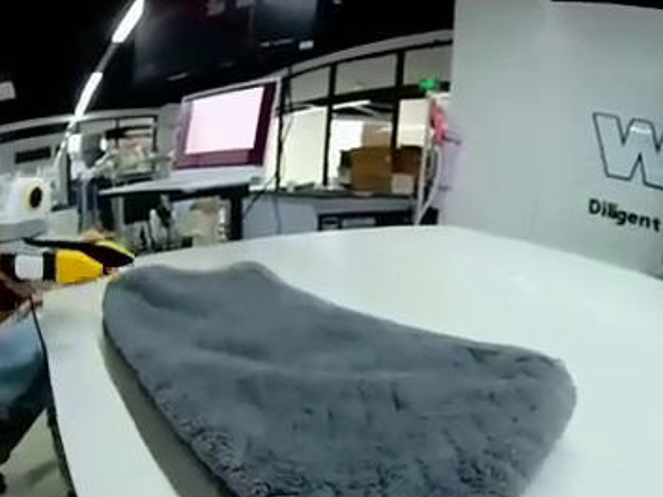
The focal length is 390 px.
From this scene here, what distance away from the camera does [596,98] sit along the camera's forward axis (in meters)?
2.16

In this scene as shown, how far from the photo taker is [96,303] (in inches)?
16.70

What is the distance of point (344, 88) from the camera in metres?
4.57

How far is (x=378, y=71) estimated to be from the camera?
4182mm

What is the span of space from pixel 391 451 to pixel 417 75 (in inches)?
167.72

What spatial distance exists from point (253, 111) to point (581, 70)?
2.48 m

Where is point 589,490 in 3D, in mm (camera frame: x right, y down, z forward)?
(135, 119, 145)

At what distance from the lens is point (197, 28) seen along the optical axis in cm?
87.1

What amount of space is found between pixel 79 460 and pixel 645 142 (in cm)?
296.4

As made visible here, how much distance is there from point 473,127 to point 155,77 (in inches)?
92.94

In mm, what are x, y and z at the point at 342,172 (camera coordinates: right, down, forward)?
(106, -793, 4073)

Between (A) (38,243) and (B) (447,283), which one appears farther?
(B) (447,283)

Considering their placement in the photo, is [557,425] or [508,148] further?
[508,148]

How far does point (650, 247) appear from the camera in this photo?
78.20 inches

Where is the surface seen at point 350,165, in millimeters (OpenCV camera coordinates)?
(171, -824, 3836)

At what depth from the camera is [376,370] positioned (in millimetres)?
199

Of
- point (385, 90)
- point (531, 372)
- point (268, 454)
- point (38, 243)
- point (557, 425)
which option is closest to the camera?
point (268, 454)

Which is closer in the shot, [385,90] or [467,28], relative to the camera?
[467,28]

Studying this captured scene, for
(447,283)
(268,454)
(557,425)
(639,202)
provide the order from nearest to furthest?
(268,454) < (557,425) < (447,283) < (639,202)

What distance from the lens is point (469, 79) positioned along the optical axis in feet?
8.85

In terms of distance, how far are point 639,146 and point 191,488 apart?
2.91m

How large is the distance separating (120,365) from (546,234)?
2.79m

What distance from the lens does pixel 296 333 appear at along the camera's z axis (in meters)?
0.25
